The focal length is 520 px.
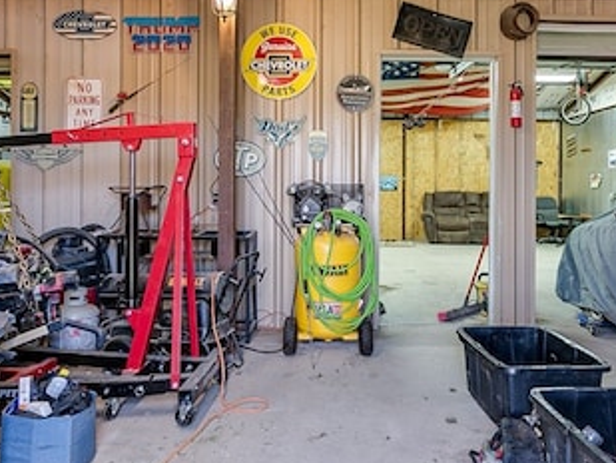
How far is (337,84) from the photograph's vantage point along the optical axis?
4604mm

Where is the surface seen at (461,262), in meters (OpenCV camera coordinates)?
(2.67, 0.48, 9.02)

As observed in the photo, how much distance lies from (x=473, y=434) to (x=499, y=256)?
2203 millimetres

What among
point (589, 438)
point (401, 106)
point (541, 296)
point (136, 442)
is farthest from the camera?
point (401, 106)

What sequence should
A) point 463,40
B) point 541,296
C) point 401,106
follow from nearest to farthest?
point 463,40 → point 541,296 → point 401,106

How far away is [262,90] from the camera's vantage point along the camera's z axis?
4.65m

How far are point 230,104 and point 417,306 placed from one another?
310cm

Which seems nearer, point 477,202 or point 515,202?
point 515,202

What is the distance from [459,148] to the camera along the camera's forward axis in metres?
12.1

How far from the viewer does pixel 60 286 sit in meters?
3.46

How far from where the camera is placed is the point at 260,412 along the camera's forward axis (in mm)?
3176

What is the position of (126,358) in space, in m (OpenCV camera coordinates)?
(-1.06, 0.71, 3.18)

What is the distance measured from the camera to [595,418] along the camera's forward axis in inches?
96.0

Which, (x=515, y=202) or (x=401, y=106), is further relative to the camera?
(x=401, y=106)

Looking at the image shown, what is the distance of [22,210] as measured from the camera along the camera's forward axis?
4.92 m

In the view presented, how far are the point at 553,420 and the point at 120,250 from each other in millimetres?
3573

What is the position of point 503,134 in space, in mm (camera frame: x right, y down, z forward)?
(1804, -912, 4643)

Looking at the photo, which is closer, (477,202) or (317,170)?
(317,170)

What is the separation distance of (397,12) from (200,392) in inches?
140

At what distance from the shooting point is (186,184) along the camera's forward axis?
302cm

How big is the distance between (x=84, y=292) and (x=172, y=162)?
1.62 meters

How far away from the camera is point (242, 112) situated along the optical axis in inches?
184

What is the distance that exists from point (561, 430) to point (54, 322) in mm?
2800
